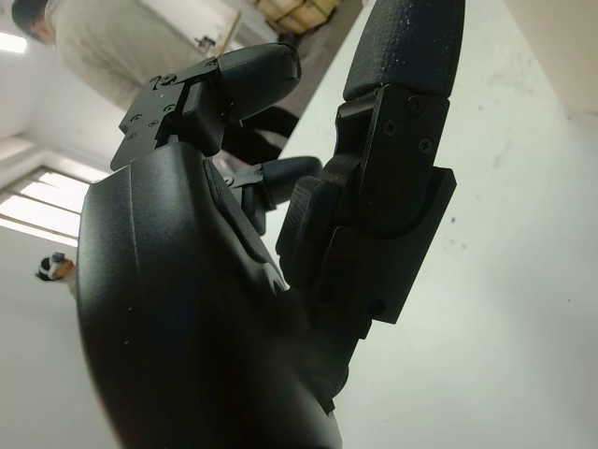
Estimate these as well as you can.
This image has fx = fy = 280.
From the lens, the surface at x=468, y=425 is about 0.5 ft away.
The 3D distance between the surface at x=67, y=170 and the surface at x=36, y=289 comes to 7.5 ft.
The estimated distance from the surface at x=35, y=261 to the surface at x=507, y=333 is 11.2 ft.
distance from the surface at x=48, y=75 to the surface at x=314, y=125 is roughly 13.4 ft
